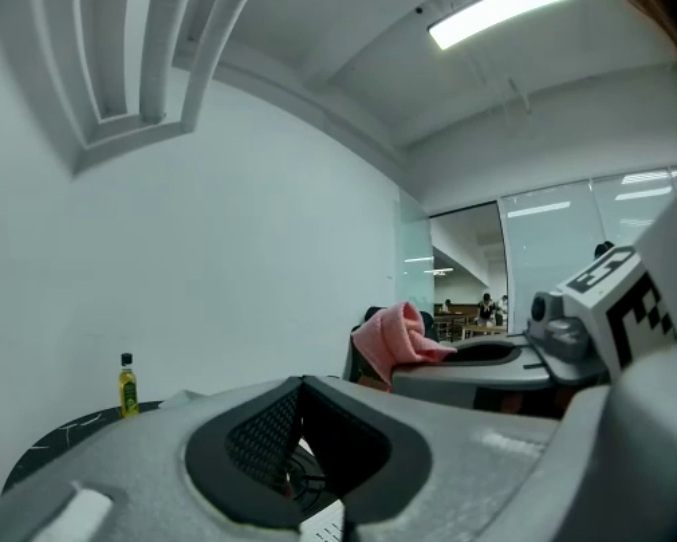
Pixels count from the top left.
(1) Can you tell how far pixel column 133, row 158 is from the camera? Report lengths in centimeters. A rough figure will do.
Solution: 61
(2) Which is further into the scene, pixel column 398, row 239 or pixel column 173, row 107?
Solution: pixel column 398, row 239
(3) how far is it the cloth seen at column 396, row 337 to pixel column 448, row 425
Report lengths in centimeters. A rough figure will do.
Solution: 8
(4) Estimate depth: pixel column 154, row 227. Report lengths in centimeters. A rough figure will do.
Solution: 69
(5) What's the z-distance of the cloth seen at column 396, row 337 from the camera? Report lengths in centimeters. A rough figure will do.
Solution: 14
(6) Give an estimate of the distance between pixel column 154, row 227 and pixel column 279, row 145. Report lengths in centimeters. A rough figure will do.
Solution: 96
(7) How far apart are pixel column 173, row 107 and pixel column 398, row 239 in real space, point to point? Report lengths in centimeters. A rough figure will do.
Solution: 218
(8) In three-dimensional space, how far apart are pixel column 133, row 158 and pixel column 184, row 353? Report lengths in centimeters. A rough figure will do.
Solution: 101
